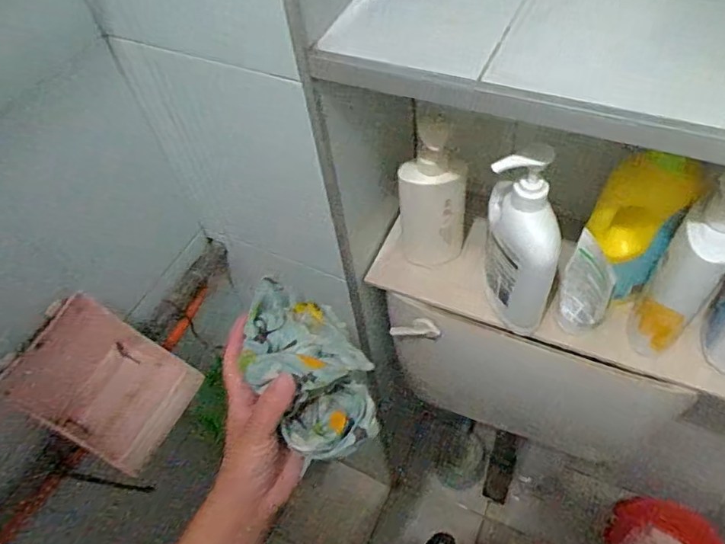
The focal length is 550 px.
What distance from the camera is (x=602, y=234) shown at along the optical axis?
597 millimetres

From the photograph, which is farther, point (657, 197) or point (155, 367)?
point (155, 367)

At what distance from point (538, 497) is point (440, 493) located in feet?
0.821

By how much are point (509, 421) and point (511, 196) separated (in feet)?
2.869

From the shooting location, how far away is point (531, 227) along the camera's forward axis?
56.2 centimetres

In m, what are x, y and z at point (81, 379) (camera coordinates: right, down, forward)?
(-0.340, 0.130, 0.685)

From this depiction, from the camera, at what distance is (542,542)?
133.2 cm

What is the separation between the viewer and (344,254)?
2.259 ft

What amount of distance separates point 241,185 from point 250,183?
0.023 meters

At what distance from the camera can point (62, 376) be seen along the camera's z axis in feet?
2.168

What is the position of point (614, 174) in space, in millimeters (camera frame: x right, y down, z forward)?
(269, -104, 568)

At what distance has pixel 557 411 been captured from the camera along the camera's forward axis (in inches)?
50.10

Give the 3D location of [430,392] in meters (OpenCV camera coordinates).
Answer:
(0.159, 0.280, 1.263)

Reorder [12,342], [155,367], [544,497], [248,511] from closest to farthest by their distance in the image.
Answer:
[248,511]
[12,342]
[155,367]
[544,497]

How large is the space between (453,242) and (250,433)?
430mm

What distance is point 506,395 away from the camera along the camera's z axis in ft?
4.264

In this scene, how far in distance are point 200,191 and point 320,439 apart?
50.3 centimetres

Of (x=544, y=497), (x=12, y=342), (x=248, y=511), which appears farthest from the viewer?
(x=544, y=497)

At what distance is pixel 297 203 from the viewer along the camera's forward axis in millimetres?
945

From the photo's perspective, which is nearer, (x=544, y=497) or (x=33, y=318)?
(x=33, y=318)

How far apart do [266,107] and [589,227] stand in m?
0.508

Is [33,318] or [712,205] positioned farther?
[33,318]

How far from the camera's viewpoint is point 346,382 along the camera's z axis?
0.422m
